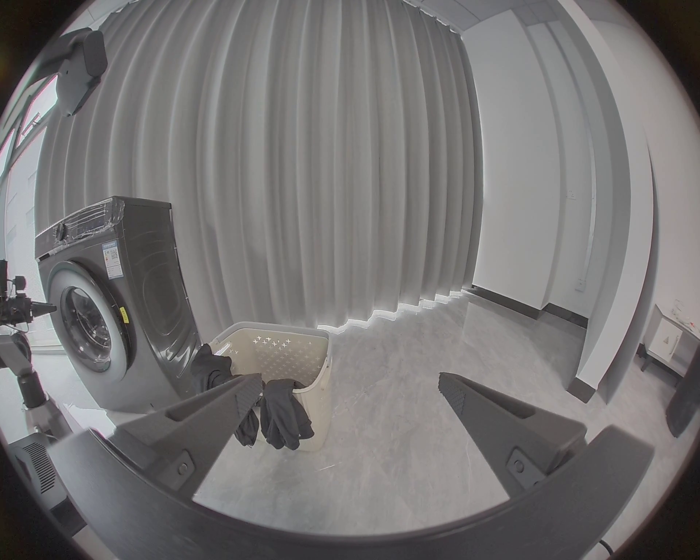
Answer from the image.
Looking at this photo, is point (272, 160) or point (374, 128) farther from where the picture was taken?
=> point (374, 128)
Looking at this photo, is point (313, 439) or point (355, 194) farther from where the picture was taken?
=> point (355, 194)
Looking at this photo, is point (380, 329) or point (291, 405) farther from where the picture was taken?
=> point (380, 329)
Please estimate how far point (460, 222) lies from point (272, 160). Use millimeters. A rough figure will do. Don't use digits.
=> one thousand four hundred thirty-one millimetres
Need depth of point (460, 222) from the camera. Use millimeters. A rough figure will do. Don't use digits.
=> one thousand four hundred two millimetres
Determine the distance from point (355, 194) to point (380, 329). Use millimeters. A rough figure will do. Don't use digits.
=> eight hundred forty-eight millimetres
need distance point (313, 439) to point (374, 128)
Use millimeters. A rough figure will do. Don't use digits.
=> one thousand four hundred thirty-nine millimetres
